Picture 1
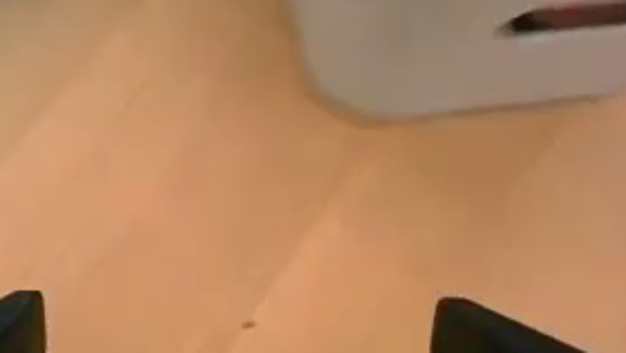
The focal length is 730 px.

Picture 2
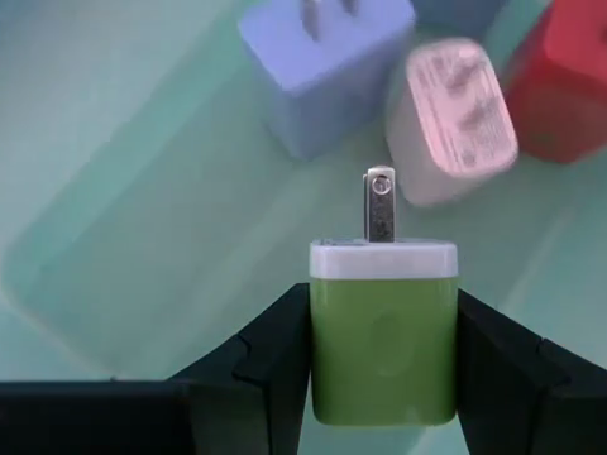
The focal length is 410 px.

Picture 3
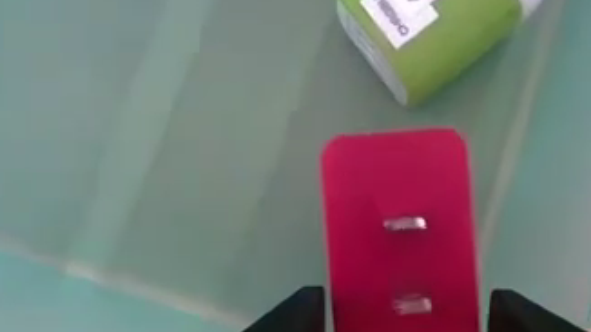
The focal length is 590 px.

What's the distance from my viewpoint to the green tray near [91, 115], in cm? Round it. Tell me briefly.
Looks like 17 cm.

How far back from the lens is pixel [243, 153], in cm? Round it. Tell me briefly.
About 17 cm from the camera.

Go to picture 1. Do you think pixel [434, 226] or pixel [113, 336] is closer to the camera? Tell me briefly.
Pixel [113, 336] is nearer.

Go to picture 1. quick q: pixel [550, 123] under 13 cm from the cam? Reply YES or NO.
NO

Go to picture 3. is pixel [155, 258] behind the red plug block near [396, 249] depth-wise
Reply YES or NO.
YES

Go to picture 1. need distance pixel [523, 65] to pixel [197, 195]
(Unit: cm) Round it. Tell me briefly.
10 cm

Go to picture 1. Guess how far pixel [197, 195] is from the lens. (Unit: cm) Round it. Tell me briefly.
I'd say 23 cm.

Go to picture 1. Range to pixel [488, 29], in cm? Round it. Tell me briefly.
Maybe 19 cm.

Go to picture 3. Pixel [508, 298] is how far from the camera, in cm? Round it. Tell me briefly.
I'd say 10 cm.

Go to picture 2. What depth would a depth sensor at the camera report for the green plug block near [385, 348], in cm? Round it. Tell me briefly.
It's about 8 cm away.

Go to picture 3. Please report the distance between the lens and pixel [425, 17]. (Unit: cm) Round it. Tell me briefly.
13 cm from the camera.

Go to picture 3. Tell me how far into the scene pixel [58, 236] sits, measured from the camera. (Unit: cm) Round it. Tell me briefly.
I'd say 17 cm.

